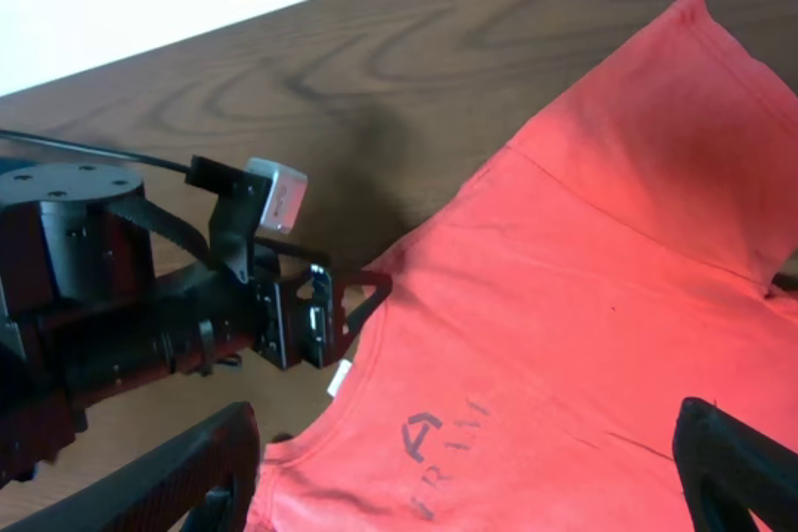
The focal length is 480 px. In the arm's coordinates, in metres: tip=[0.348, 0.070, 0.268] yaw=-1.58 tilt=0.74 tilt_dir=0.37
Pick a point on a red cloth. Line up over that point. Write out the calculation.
Red cloth: pixel (587, 308)
Going straight down, the gripper lands at: (585, 401)
Gap right in the picture ~ 0.005 m
Gap up in the picture ~ 0.068 m
Picture right, in the arm's axes = (cos(yaw), sin(yaw)) = (cos(-1.58), sin(-1.58)) = (-0.009, -1.000)
Picture up, in the arm's axes = (-sin(yaw), cos(yaw)) = (1.000, -0.009)
Move = gap right * picture right + gap up * picture up = 0.005 * (-0.009, -1.000) + 0.068 * (1.000, -0.009) = (0.068, -0.006) m
Target = tip + move = (0.348, 0.070) + (0.068, -0.006) = (0.416, 0.064) m
Distance to move = sqrt(0.068**2 + (-0.006)**2) = 0.068 m
Lined up before the move (within 0.02 m)? 0.068 >= 0.02, so no
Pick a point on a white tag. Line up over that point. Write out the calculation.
White tag: pixel (337, 384)
Going straight down, the gripper lands at: (585, 401)
Gap right in the picture ~ -0.208 m
Gap up in the picture ~ 0.009 m
Picture right, in the arm's axes = (cos(yaw), sin(yaw)) = (cos(-1.58), sin(-1.58)) = (-0.009, -1.000)
Picture up, in the arm's axes = (-sin(yaw), cos(yaw)) = (1.000, -0.009)
Move = gap right * picture right + gap up * picture up = -0.208 * (-0.009, -1.000) + 0.009 * (1.000, -0.009) = (0.011, 0.208) m
Target = tip + move = (0.348, 0.070) + (0.011, 0.208) = (0.359, 0.278) m
Distance to move = sqrt(0.011**2 + 0.208**2) = 0.208 m
Lined up before the move (within 0.02 m)? 0.208 >= 0.02, so no
